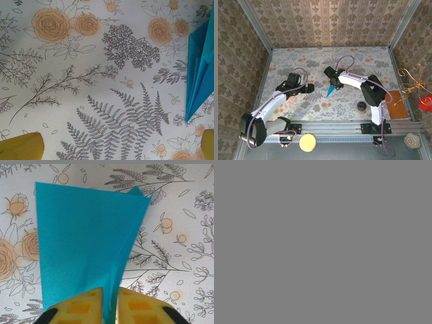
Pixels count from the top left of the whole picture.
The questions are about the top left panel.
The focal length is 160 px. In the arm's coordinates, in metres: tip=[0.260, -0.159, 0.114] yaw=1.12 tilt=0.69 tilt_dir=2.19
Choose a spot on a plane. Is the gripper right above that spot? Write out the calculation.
Plane: pixel (209, 61)
Spot straight below the gripper: (90, 121)
Gap right in the picture ≈ 0.176 m
Gap up in the picture ≈ 0.083 m
Picture right, in the arm's axes = (cos(yaw), sin(yaw)) = (cos(1.12), sin(1.12)) = (0.436, 0.900)
Picture up, in the arm's axes = (-sin(yaw), cos(yaw)) = (-0.900, 0.436)
Move = gap right · picture right + gap up · picture up = 0.176 · (0.436, 0.900) + 0.083 · (-0.900, 0.436) = (0.002, 0.195) m
Target = tip + move = (0.260, -0.159) + (0.002, 0.195) = (0.262, 0.036) m
Length of the move = √(0.002² + 0.195²) = 0.195 m
Lined up (within 0.02 m)? 0.195 ≥ 0.02, so no
